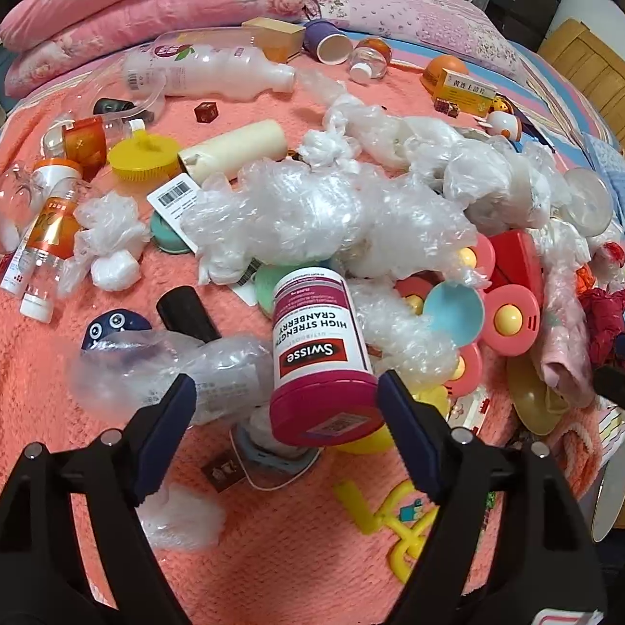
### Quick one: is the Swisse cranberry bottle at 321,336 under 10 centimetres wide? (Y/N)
Y

